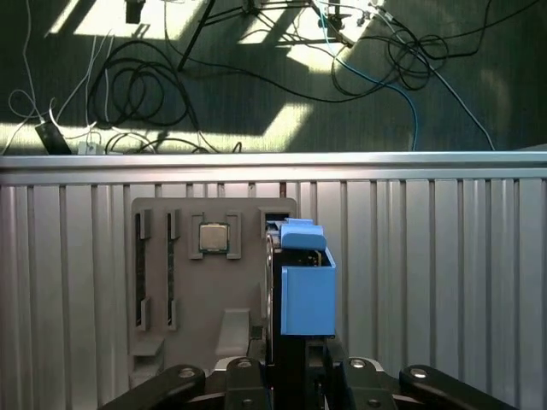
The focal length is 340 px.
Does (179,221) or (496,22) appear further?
(496,22)

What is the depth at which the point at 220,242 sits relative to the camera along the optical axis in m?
0.416

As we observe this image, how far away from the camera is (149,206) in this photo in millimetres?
422

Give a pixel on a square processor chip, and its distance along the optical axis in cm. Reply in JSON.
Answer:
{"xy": [212, 237], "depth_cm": 41.6}

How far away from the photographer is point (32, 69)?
4.077 ft

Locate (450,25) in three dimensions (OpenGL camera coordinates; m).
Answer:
(0.686, 0.714, -1.292)

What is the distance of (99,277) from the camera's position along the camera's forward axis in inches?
16.94

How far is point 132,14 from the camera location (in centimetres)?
125.1

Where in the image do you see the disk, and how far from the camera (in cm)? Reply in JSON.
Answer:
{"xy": [307, 295], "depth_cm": 11.7}

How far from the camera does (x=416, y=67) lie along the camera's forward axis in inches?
50.88

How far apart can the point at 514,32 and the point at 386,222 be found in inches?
53.76

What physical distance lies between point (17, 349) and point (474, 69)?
1.589m

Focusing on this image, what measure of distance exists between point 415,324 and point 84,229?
1.482 feet

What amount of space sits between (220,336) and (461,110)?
134.3cm

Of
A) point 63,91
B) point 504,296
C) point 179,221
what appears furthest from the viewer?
point 63,91

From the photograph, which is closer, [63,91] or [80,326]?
[80,326]

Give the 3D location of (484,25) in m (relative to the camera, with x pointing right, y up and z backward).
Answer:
(0.819, 0.718, -1.300)

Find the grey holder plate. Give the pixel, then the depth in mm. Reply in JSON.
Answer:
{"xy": [218, 295], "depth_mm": 429}

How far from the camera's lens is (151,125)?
1.257 meters

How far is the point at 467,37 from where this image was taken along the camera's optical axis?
1297 millimetres
